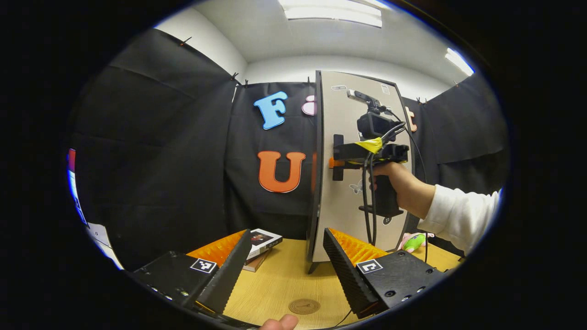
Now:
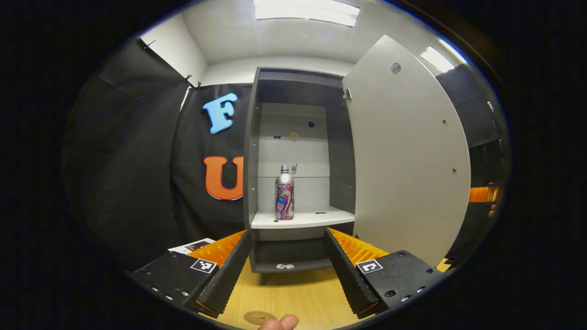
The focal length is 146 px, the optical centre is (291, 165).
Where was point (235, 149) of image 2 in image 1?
[289, 144]
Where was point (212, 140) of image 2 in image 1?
[266, 135]
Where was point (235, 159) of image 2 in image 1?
[288, 154]
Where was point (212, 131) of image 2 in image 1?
[265, 127]
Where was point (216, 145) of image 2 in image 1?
[269, 140]
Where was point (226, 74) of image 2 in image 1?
[270, 72]
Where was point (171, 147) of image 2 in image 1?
[224, 141]
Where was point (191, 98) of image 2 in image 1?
[240, 95]
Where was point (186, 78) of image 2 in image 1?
[233, 75]
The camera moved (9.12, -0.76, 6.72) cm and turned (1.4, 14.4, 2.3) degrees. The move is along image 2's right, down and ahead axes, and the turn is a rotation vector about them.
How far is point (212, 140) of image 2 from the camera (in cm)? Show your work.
In image 1: (266, 135)
Lens distortion: too large to triangulate
Depth ~ 80.7 cm
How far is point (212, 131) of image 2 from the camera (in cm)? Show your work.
In image 1: (265, 127)
Lens distortion: too large to triangulate
Depth ~ 81.9 cm
